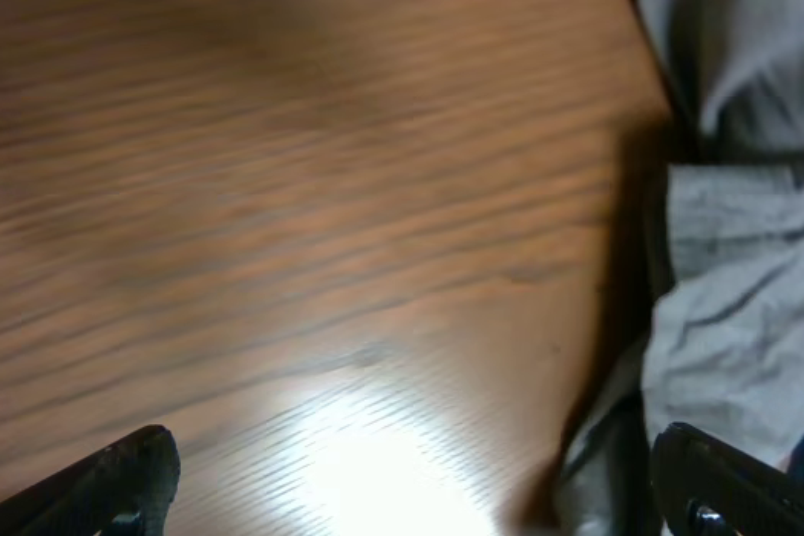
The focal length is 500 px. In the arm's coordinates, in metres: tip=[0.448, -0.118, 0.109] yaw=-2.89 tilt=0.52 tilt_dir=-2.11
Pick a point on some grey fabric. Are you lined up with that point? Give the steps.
Grey fabric: pixel (783, 66)
Spot straight below the gripper: (308, 330)
Gap right in the picture ≈ 0.210 m
Gap up in the picture ≈ 0.119 m
Picture right, in the arm's axes = (cos(yaw), sin(yaw)) = (cos(-2.89), sin(-2.89)) = (-0.969, -0.249)
Picture up, in the arm's axes = (-sin(yaw), cos(yaw)) = (0.249, -0.969)
Move = gap right × picture right + gap up × picture up = 0.210 × (-0.969, -0.249) + 0.119 × (0.249, -0.969) = (-0.174, -0.168) m
Goal = tip + move = (0.448, -0.118) + (-0.174, -0.168) = (0.274, -0.286) m
Distance to move = √((-0.174)² + (-0.168)²) = 0.242 m
Lined up (within 0.02 m)? 0.242 ≥ 0.02, so no
